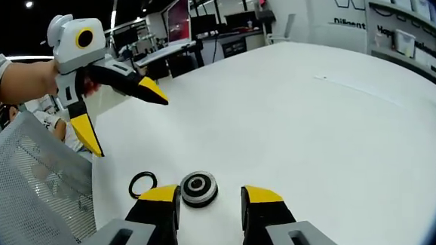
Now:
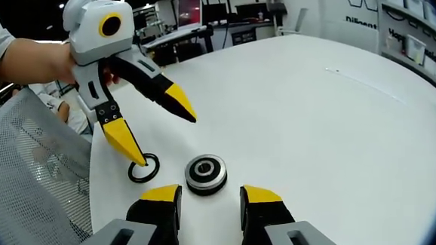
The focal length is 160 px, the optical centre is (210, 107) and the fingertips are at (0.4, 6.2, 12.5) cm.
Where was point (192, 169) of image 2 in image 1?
[186, 185]
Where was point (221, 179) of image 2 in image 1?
[212, 193]
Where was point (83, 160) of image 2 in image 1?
[83, 177]
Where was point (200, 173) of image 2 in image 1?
[193, 189]
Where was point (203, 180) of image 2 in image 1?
[196, 194]
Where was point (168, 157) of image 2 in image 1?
[165, 172]
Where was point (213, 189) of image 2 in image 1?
[206, 202]
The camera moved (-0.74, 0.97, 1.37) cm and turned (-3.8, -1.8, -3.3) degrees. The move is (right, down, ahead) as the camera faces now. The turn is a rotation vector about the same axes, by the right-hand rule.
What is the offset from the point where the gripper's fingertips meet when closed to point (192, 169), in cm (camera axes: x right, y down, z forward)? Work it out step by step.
Same point in image 1: (186, 185)
Lens distortion: small
Corrected for the turn = (186, 185) rotated by (3.8, 1.8, 3.3) degrees = (188, 171)
Parallax in x = 188 − 192 = -4 px, too small to triangulate
Depth ≈ 15.2 cm
Right of the camera ≈ -1.8 cm
Down from the camera ≈ 6.2 cm
Offset = (right, down, depth) − fingertips = (-1.8, 6.2, 15.2) − (0.4, 6.2, 12.5) = (-2.2, 0.0, 2.7) cm
If I closed now, would that point be between the fingertips? no
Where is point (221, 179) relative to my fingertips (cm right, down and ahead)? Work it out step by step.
Same point in image 1: (212, 193)
Lens distortion: too large to triangulate
Depth ≈ 13.9 cm
Right of the camera ≈ 1.0 cm
Down from the camera ≈ 6.7 cm
Offset = (right, down, depth) − fingertips = (1.0, 6.7, 13.9) − (0.4, 6.2, 12.5) = (0.6, 0.5, 1.4) cm
If I closed now, would that point be between the fingertips? maybe
